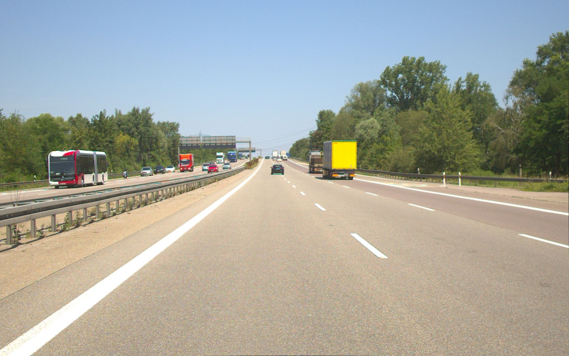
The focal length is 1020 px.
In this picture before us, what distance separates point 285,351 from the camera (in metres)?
8.46

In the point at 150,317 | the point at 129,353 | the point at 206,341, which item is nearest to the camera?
the point at 129,353

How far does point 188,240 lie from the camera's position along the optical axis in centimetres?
2077

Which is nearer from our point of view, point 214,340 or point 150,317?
point 214,340

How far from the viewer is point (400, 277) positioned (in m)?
14.0

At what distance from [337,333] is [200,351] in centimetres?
157

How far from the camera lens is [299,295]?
39.4ft

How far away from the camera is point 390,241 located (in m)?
20.3

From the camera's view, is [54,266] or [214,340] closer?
[214,340]

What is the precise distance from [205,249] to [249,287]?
548cm

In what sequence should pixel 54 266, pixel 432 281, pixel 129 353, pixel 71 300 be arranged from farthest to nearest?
pixel 54 266
pixel 432 281
pixel 71 300
pixel 129 353

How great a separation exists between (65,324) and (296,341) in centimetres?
253

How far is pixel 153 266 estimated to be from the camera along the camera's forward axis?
50.1 ft

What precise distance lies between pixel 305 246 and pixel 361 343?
10515 mm

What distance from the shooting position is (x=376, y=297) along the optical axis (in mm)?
11835

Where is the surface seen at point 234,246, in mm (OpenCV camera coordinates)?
(-903, 1345, 19065)

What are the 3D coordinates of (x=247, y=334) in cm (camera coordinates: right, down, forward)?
(-32, 144, 918)

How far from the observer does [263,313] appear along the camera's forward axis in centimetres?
1055

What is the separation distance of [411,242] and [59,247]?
6888 mm

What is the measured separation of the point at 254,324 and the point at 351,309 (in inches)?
57.9

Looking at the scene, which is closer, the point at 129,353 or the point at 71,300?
the point at 129,353

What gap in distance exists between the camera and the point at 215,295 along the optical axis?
11950 millimetres

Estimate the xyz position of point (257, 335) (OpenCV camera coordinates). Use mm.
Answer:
(-231, 1456, 9219)
